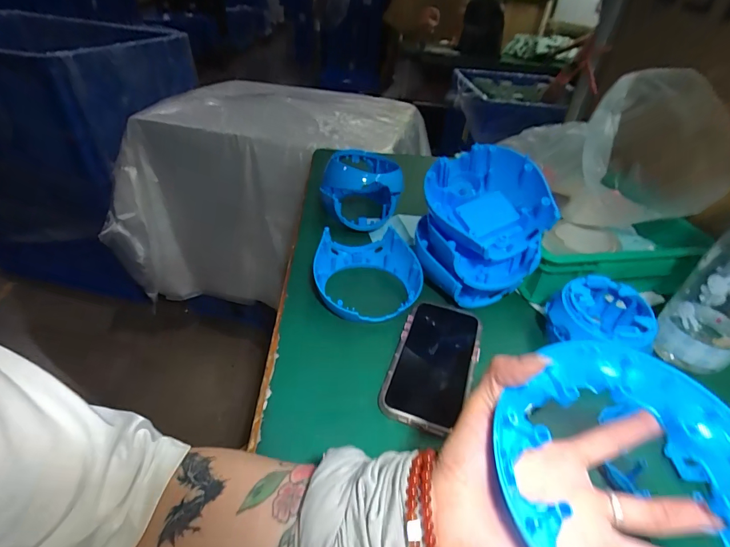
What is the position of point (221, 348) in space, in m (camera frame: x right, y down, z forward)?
(-0.573, 0.299, 1.508)

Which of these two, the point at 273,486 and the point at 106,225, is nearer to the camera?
the point at 273,486

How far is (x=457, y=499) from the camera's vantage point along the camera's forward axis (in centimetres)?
19.2

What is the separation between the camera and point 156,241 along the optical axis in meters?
1.293

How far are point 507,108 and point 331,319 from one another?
139.5 cm

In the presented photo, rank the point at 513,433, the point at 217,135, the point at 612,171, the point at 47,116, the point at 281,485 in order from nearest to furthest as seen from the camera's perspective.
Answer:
the point at 513,433 < the point at 281,485 < the point at 612,171 < the point at 217,135 < the point at 47,116

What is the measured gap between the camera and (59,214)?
1394mm

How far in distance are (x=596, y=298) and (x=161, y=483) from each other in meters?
0.473

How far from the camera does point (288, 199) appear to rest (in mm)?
1095

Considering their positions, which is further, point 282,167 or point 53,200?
point 53,200

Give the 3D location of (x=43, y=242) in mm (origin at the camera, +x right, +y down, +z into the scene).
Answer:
(-1285, -124, 1513)

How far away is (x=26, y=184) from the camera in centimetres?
134.4

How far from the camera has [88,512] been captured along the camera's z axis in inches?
8.72

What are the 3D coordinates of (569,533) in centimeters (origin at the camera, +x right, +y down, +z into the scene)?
(10.1, 12.9, 18.8)

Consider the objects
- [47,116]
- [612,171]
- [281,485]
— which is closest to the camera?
[281,485]

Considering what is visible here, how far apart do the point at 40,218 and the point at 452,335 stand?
166.1 centimetres

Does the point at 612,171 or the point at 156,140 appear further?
the point at 156,140

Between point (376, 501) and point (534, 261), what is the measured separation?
313 mm

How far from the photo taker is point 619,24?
691mm

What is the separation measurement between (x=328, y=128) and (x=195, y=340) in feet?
3.424

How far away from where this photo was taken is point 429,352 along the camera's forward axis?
51.5cm

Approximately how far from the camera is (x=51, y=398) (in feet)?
0.772

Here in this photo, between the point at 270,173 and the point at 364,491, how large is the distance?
3.208 ft
